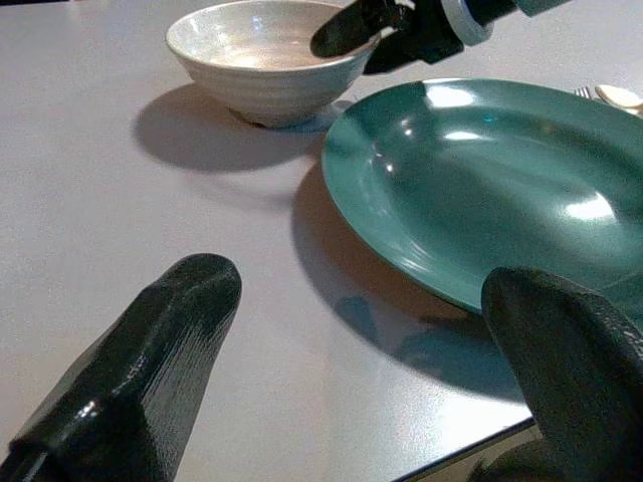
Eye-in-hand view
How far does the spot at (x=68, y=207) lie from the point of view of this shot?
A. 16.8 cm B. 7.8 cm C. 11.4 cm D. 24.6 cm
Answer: D
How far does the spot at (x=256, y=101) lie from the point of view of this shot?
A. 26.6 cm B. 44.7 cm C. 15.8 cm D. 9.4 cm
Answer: A
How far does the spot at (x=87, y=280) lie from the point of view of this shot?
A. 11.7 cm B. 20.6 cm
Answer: B
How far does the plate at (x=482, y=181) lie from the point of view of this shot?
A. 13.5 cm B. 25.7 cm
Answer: B
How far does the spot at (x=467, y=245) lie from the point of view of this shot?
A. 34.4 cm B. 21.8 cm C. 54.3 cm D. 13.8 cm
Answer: B
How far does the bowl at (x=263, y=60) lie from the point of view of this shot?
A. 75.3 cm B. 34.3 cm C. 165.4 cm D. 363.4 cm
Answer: B
